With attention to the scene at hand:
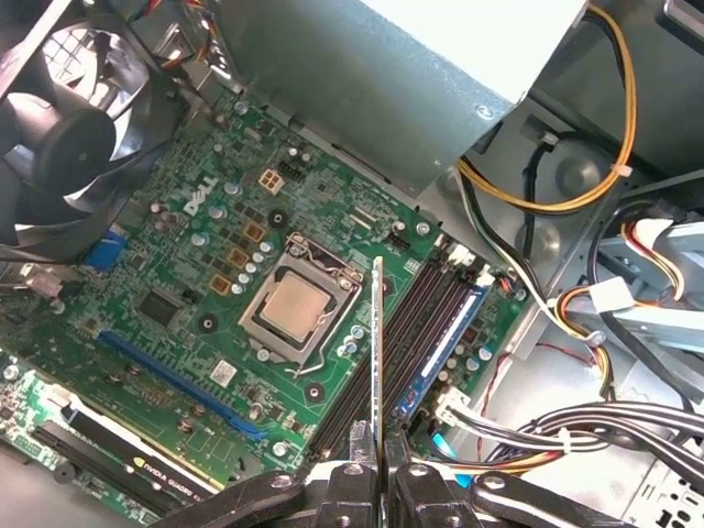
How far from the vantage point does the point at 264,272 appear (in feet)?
0.851

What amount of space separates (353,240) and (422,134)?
95mm

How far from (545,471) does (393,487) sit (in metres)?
0.235

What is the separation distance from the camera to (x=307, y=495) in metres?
0.095

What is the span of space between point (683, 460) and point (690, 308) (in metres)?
0.067

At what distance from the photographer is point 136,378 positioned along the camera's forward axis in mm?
226

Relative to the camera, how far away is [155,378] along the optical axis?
0.786ft

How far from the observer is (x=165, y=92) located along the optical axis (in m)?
0.191

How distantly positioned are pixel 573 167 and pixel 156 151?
0.831 ft

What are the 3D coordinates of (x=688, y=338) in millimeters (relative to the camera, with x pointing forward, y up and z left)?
(182, -29, -142)

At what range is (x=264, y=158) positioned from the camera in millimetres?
263

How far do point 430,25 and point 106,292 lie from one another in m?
0.228

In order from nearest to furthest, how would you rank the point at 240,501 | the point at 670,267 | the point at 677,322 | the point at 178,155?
the point at 240,501
the point at 677,322
the point at 670,267
the point at 178,155

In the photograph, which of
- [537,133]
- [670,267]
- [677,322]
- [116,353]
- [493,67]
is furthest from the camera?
[537,133]

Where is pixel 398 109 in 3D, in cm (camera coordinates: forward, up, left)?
(17.6, 6.5, -1.9)

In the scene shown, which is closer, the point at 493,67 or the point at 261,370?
the point at 493,67

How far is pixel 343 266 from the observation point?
26.3cm

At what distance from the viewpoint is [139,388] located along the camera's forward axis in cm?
22.0

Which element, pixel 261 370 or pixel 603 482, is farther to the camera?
pixel 603 482

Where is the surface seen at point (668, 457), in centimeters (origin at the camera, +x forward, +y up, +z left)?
(18.9, -8.2, -14.0)

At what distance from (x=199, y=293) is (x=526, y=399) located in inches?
8.64

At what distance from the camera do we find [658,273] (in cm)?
25.8

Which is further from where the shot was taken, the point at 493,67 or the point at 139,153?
the point at 139,153
